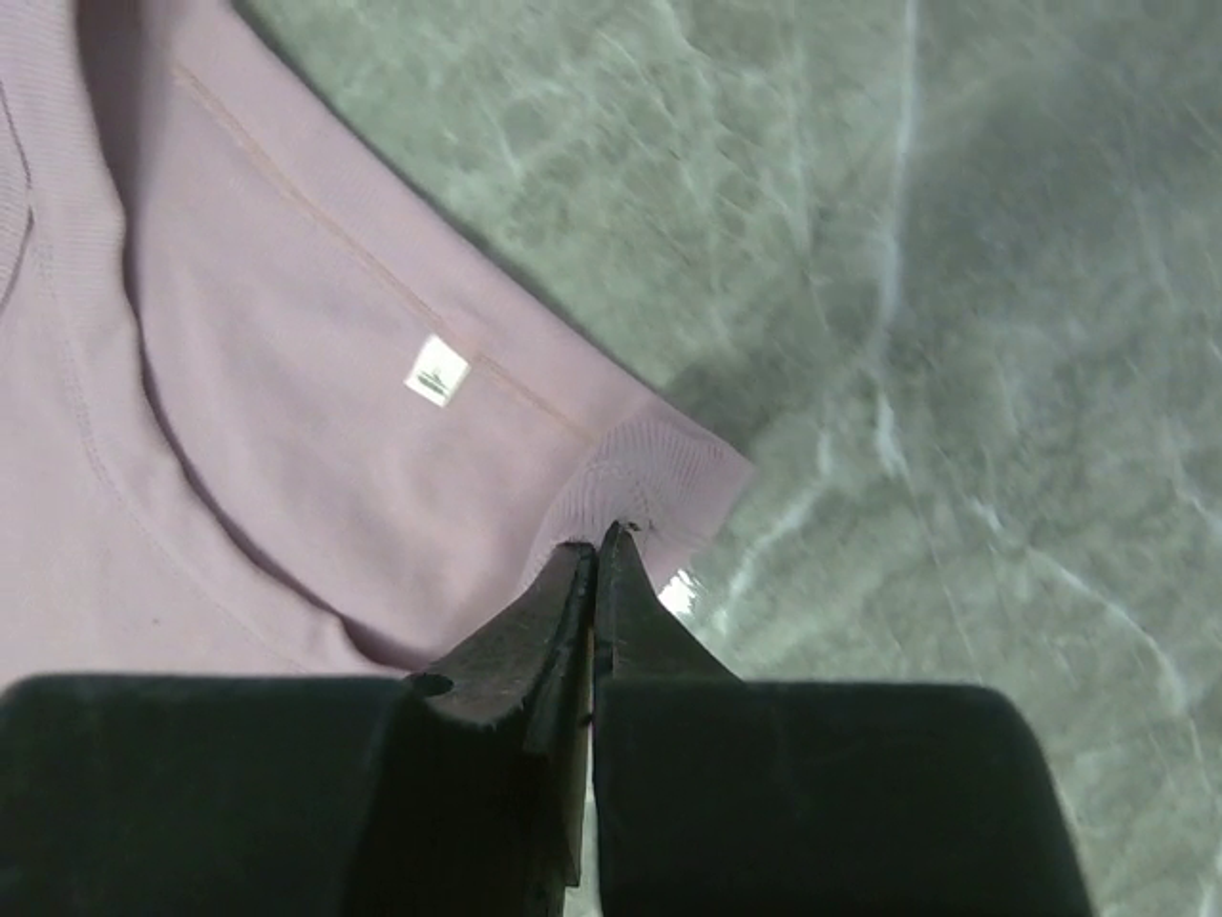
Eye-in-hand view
Estimate the camera's range to the small white label at pixel column 440, row 371. No need to be exact. about 0.20 meters
Quick check: how far is the pink cloth at pixel column 235, row 497 from the small white label at pixel column 440, row 371? No need to be exact. about 0.07 meters
Can you tell how far the pink cloth at pixel column 235, row 497 is from the camera? No need to be exact. about 0.21 meters
